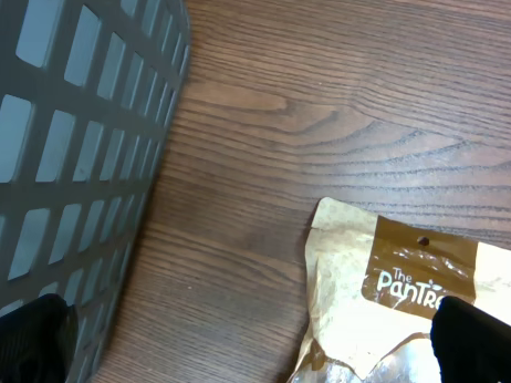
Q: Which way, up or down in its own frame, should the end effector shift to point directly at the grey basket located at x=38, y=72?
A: To aim directly at the grey basket located at x=38, y=72, the end effector must shift, in its own frame, up.
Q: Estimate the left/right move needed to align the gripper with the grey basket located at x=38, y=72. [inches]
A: The arm's lateral step to align the jaws with the grey basket located at x=38, y=72 is 2.5 inches to the left.
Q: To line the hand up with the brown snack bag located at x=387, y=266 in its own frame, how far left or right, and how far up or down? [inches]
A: In the gripper's frame, pointing the fingers straight at the brown snack bag located at x=387, y=266 calls for a shift of 3.9 inches to the right and 3.2 inches down.
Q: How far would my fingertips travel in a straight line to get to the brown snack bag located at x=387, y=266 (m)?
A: Right now, the brown snack bag located at x=387, y=266 is 0.177 meters from the gripper tips.
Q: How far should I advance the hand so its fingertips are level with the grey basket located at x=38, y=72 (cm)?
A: Counting only the direction the gripper points, the grey basket located at x=38, y=72 is ahead of the jaw tips by 4.7 centimeters.
